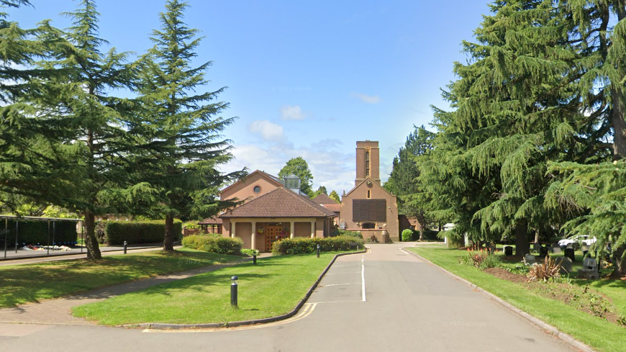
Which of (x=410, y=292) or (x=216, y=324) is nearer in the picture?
(x=216, y=324)

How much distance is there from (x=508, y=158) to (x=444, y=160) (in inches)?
305

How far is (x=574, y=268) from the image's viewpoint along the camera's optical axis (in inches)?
736

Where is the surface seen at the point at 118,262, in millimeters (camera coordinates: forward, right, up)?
(21531, -9938, -4409)

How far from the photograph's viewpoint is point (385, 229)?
57.7m

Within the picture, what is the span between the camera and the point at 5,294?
41.1 feet

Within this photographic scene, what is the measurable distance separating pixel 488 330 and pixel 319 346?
12.8ft

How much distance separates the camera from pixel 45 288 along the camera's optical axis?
13.8m

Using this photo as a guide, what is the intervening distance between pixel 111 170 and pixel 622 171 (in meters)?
19.2

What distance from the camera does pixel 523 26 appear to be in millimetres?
18547

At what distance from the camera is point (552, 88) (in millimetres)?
17359

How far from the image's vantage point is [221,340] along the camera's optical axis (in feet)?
27.8

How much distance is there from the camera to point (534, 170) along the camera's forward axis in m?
16.5

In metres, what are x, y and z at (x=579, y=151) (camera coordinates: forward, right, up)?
(18.34, 11.60, 1.06)

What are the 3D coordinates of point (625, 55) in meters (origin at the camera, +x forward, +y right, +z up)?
(13.73, 10.18, 3.94)

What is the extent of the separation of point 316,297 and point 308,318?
3324 millimetres

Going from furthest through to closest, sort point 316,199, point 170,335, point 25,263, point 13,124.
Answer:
point 316,199, point 25,263, point 13,124, point 170,335

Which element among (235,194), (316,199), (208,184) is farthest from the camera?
(316,199)

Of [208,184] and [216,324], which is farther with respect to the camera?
[208,184]

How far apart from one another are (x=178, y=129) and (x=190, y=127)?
475 centimetres

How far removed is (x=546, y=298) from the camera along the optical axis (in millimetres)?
12992

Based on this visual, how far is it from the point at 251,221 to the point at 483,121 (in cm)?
2239

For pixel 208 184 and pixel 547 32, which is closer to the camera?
pixel 547 32
